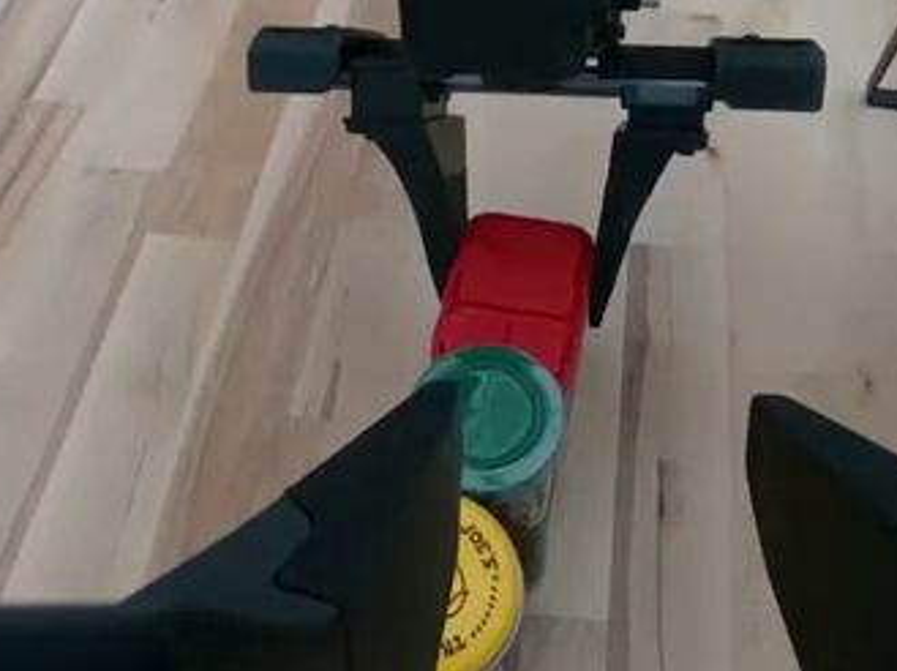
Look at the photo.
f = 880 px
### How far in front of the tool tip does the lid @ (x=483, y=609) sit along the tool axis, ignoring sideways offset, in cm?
7.8 cm

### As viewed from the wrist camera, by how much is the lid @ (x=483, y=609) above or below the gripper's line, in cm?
9.7 cm down

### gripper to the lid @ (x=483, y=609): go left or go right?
left

